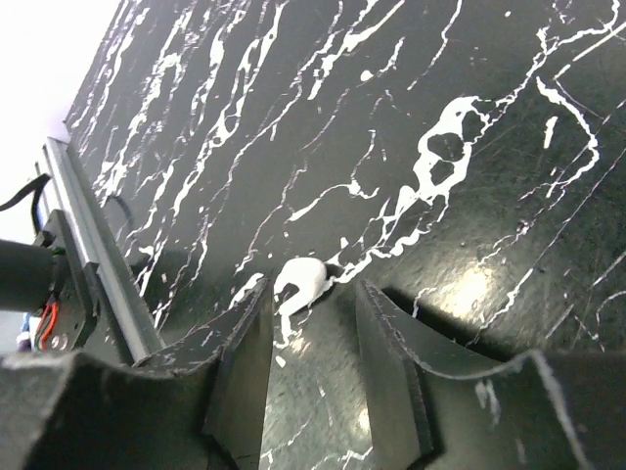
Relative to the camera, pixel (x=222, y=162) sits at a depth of 248mm.
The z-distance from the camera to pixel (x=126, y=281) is 305mm.
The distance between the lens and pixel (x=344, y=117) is 188mm.
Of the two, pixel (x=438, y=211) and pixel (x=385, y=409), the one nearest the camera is pixel (x=385, y=409).
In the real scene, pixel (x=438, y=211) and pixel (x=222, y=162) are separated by 154mm, point to point.
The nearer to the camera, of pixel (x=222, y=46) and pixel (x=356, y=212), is pixel (x=356, y=212).
